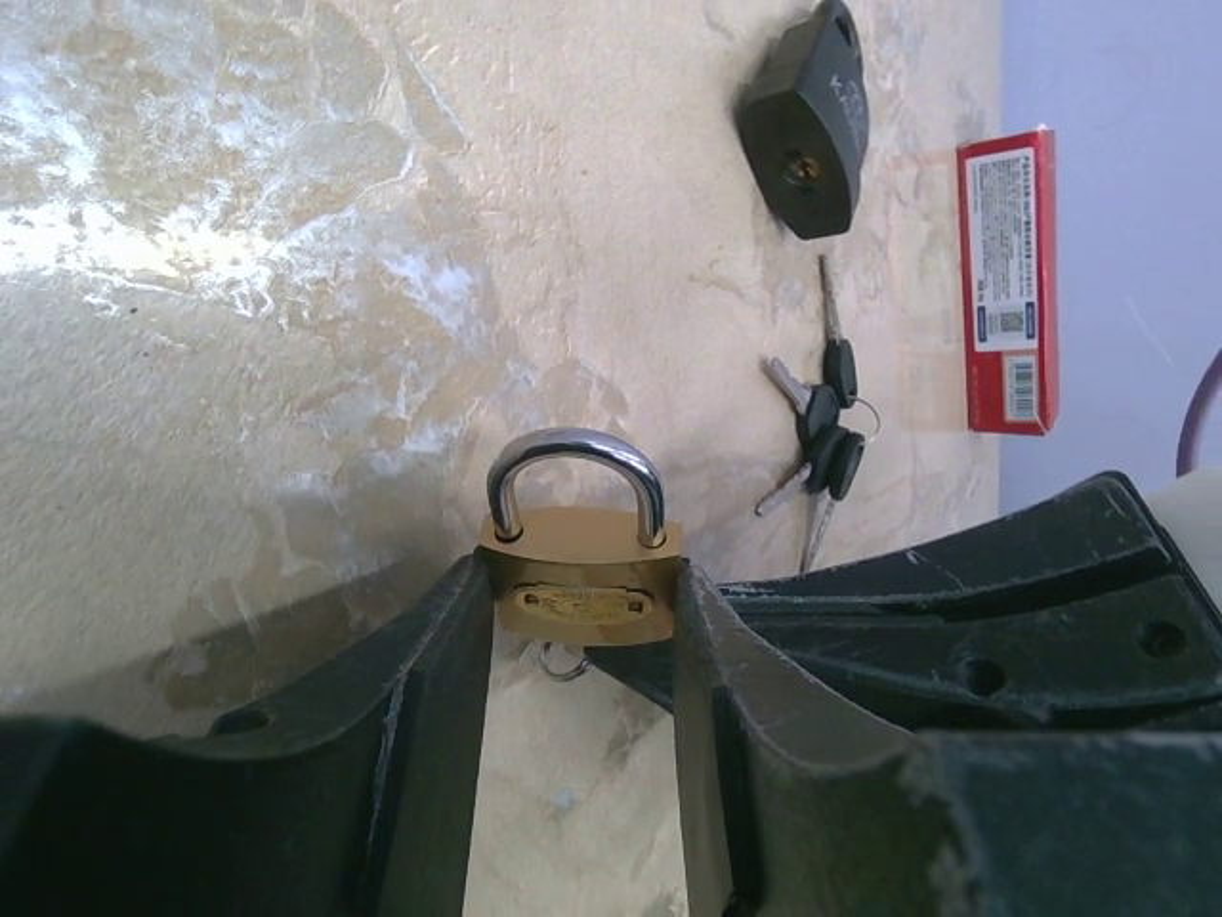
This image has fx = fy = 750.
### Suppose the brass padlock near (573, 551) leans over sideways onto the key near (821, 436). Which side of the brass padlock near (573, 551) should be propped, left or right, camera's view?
right

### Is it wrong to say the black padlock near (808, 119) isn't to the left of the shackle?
no

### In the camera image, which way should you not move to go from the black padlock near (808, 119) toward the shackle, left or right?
right

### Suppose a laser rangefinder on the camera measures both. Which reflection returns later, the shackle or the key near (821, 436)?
the key

